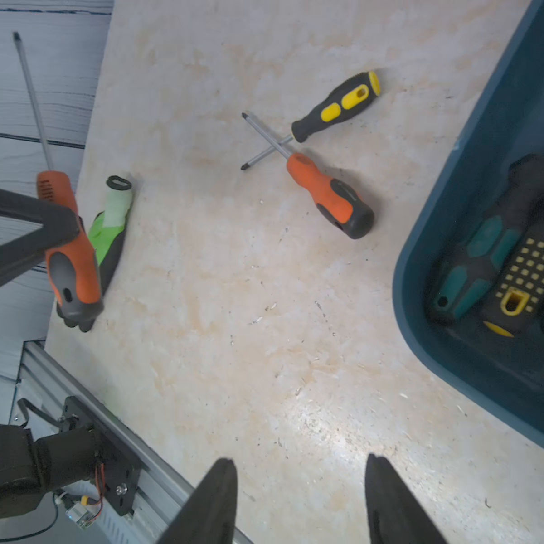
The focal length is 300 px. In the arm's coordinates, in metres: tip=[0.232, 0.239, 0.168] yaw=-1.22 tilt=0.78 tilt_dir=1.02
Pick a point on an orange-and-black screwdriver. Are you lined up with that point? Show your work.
Orange-and-black screwdriver: pixel (70, 261)
Spot straight below the gripper: (414, 383)
Offset right in the image ≈ -0.158 m
Offset up in the image ≈ 0.074 m
Image right, in the arm's axes = (cos(yaw), sin(yaw)) = (cos(-1.22), sin(-1.22)) = (0.344, -0.939)
Image up, in the arm's axes = (-sin(yaw), cos(yaw)) = (0.939, 0.344)
Move = offset right · image right + offset up · image up = -0.158 · (0.344, -0.939) + 0.074 · (0.939, 0.344) = (0.015, 0.174) m
Target = tip + move = (0.232, 0.239) + (0.015, 0.174) = (0.247, 0.413) m
Distance to move = √(0.015² + 0.174²) = 0.175 m
Lined up (within 0.02 m)? 0.175 ≥ 0.02, so no
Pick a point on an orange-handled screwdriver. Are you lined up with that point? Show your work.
Orange-handled screwdriver: pixel (339, 202)
Spot straight below the gripper: (414, 383)
Offset right in the image ≈ -0.043 m
Offset up in the image ≈ 0.129 m
Image right, in the arm's axes = (cos(yaw), sin(yaw)) = (cos(-1.22), sin(-1.22)) = (0.344, -0.939)
Image up, in the arm's axes = (-sin(yaw), cos(yaw)) = (0.939, 0.344)
Move = offset right · image right + offset up · image up = -0.043 · (0.344, -0.939) + 0.129 · (0.939, 0.344) = (0.106, 0.085) m
Target = tip + move = (0.232, 0.239) + (0.106, 0.085) = (0.338, 0.324) m
Distance to move = √(0.106² + 0.085²) = 0.136 m
Lined up (within 0.02 m)? 0.136 ≥ 0.02, so no
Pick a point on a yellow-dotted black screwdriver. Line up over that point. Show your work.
Yellow-dotted black screwdriver: pixel (354, 95)
Spot straight below the gripper: (414, 383)
Offset right in the image ≈ -0.032 m
Offset up in the image ≈ 0.212 m
Image right, in the arm's axes = (cos(yaw), sin(yaw)) = (cos(-1.22), sin(-1.22)) = (0.344, -0.939)
Image up, in the arm's axes = (-sin(yaw), cos(yaw)) = (0.939, 0.344)
Move = offset right · image right + offset up · image up = -0.032 · (0.344, -0.939) + 0.212 · (0.939, 0.344) = (0.188, 0.103) m
Target = tip + move = (0.232, 0.239) + (0.188, 0.103) = (0.420, 0.342) m
Distance to move = √(0.188² + 0.103²) = 0.214 m
Lined up to begin with (within 0.02 m)? 0.214 ≥ 0.02, so no
